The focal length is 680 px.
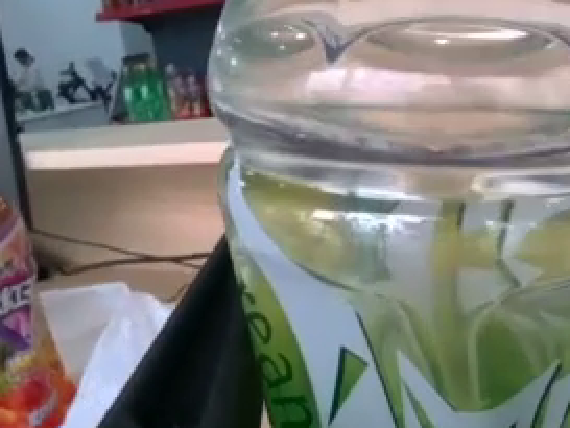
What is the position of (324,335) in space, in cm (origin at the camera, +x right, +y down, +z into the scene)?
(0.5, 1.5, 8.5)

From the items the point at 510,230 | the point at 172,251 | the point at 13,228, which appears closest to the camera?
the point at 510,230

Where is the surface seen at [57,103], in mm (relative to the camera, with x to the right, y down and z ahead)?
(-1268, -622, 4121)

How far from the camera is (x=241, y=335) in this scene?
0.316 feet

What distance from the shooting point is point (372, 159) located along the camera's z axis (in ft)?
0.260

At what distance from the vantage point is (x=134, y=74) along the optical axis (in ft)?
7.311

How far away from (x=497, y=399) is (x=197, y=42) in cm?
245.8

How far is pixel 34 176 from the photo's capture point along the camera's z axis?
899mm

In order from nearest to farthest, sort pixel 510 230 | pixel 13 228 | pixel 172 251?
1. pixel 510 230
2. pixel 13 228
3. pixel 172 251

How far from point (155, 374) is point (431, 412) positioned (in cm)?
3.6

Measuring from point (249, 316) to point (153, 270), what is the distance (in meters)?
0.751

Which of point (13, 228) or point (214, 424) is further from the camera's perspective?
point (13, 228)

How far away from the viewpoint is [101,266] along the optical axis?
89.5 centimetres

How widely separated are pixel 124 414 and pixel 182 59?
249.7 cm

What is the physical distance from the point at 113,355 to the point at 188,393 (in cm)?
41.8

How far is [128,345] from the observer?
0.490 metres

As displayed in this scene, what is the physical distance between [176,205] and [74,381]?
301mm

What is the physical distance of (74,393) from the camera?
0.515m

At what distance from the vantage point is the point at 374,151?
7.9 centimetres

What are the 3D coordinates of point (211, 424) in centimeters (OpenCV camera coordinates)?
(-0.9, 2.5, 8.2)

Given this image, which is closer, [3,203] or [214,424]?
[214,424]

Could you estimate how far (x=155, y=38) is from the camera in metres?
2.518
